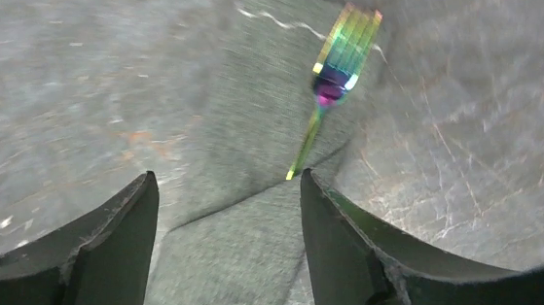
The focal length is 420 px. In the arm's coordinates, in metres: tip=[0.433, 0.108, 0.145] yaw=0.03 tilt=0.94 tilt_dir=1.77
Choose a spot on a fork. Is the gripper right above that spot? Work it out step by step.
Fork: pixel (348, 41)
Going straight down, the gripper lands at: (278, 166)
Offset right in the image ~ 0.045 m
Offset up in the image ~ 0.076 m
Image right, in the arm's axes = (cos(yaw), sin(yaw)) = (cos(0.03), sin(0.03)) = (1.000, 0.030)
Image up, in the arm's axes = (-sin(yaw), cos(yaw)) = (-0.030, 1.000)
Move = offset right * image right + offset up * image up = 0.045 * (1.000, 0.030) + 0.076 * (-0.030, 1.000) = (0.043, 0.077) m
Target = tip + move = (0.433, 0.108) + (0.043, 0.077) = (0.476, 0.185) m
Length of the move = sqrt(0.043**2 + 0.077**2) = 0.088 m
Lined up (within 0.02 m)? 0.088 >= 0.02, so no
